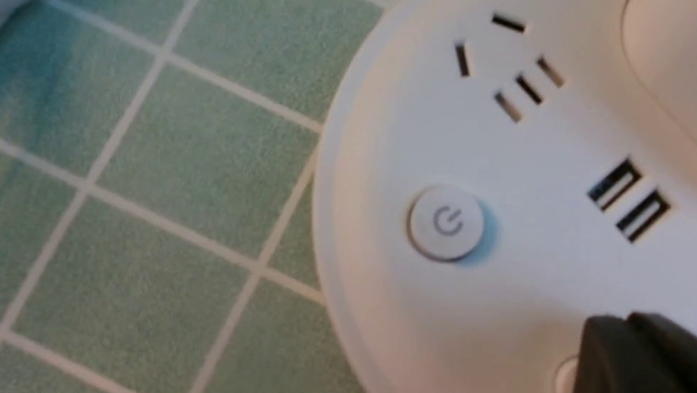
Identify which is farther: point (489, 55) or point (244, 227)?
point (244, 227)

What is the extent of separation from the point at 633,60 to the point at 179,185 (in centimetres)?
10.8

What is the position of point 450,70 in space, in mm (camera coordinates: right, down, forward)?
(22, -27, 136)

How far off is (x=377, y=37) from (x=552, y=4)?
1.53 inches

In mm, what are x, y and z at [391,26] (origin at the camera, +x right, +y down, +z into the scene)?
(10, -38, 143)

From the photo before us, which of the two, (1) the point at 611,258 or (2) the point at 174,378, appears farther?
(2) the point at 174,378

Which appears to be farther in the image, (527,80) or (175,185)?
(175,185)

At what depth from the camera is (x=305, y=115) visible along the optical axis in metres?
0.17

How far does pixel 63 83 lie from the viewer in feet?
0.54

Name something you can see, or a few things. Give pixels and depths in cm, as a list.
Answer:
- power button (446,223): 12.9 cm

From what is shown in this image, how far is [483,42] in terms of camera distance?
13.7 centimetres

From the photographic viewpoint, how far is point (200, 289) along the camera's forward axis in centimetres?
15.6

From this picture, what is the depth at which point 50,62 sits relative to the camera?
0.17 m

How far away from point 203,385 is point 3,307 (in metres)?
0.05

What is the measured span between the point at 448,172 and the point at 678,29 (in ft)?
0.17

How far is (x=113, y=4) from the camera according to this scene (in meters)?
0.17

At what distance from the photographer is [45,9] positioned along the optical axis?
169 millimetres

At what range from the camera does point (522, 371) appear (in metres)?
0.12
